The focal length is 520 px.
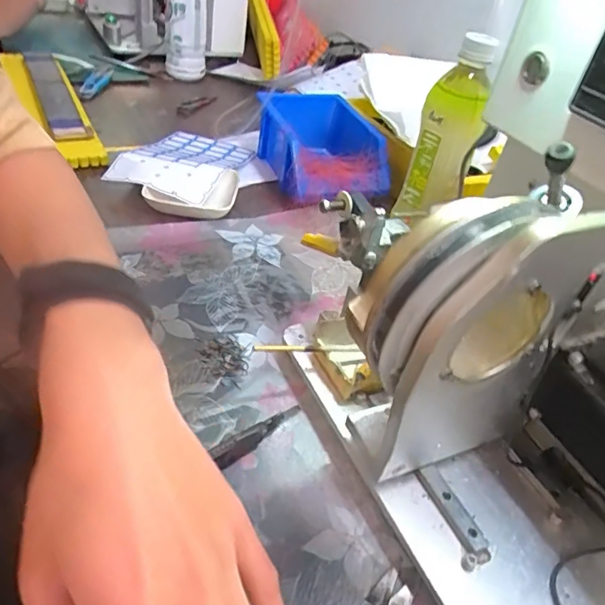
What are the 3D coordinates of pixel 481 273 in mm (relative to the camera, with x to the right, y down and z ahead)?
(79, -13, 229)

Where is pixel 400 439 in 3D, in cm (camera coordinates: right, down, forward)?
(5.7, 8.0, 30.1)

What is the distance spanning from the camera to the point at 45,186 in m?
0.33

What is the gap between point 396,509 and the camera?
323mm

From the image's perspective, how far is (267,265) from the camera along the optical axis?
532 mm

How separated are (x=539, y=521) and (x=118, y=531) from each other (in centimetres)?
27.1

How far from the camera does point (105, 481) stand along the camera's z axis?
0.644 feet

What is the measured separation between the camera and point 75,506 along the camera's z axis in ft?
0.63

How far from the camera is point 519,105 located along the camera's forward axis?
354mm

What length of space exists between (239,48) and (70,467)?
0.99m

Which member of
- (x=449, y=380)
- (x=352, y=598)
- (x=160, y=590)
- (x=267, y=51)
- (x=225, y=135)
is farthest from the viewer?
(x=267, y=51)

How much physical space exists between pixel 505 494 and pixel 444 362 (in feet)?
0.48

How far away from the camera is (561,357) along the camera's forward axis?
1.011 feet

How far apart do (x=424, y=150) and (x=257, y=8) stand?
66.0 centimetres

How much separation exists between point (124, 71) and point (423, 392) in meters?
0.83

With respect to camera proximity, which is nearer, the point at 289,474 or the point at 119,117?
the point at 289,474

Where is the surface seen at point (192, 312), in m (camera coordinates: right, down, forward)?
(-0.098, 0.009, 0.465)

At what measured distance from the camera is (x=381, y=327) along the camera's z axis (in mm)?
253

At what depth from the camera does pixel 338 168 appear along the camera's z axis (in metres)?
0.63

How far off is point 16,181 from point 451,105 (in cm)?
39.7

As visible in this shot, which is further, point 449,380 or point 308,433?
point 308,433

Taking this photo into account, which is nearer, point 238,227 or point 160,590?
point 160,590

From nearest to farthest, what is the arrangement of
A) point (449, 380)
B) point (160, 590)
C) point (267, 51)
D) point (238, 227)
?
point (160, 590) < point (449, 380) < point (238, 227) < point (267, 51)
